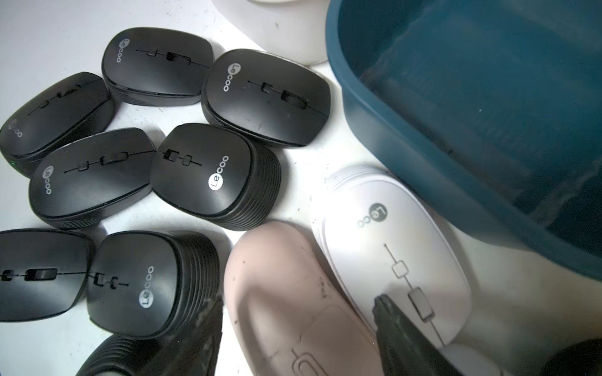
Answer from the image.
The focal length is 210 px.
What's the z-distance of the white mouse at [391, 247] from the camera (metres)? approx. 0.105 metres
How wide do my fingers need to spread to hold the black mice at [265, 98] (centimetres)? approx. 5.5 centimetres
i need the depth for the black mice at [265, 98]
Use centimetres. approx. 13.6 centimetres
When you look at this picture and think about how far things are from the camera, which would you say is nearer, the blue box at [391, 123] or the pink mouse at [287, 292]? the blue box
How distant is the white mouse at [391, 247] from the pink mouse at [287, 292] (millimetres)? approx. 55 millimetres
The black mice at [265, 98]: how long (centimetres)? approx. 8.7 centimetres
